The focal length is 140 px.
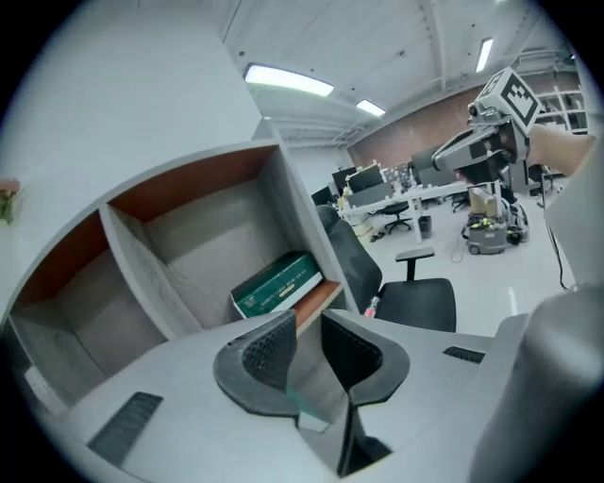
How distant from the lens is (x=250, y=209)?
296 millimetres

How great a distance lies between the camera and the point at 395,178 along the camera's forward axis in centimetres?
180.5

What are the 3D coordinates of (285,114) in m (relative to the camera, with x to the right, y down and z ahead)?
(-0.341, -2.251, 2.046)

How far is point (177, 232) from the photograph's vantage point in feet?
0.702

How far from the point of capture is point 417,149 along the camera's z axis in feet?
10.121

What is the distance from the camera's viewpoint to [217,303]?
0.806 feet

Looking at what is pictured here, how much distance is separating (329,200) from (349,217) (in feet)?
1.804

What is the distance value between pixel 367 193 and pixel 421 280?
5.686 feet

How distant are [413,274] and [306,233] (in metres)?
0.951

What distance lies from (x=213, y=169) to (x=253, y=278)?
20.8 centimetres

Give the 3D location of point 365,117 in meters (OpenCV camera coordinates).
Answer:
(1.689, -3.414, 3.040)

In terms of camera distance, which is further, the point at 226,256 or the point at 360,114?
the point at 360,114

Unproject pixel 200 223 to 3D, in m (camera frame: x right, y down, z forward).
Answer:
(-0.201, -0.034, 0.240)

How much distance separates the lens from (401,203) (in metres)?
2.220

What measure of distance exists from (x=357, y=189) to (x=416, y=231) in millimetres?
1194

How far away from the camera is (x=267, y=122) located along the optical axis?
196mm

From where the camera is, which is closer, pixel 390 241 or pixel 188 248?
pixel 188 248

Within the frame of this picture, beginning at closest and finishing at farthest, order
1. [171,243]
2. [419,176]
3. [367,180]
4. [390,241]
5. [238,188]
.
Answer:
[171,243], [238,188], [419,176], [367,180], [390,241]

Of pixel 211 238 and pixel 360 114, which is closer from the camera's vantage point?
pixel 211 238

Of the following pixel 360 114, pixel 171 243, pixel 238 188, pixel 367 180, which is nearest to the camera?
pixel 171 243

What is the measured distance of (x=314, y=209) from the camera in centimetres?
24.0

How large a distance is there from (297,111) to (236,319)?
312.0cm

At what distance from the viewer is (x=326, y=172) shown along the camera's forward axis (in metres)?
3.997
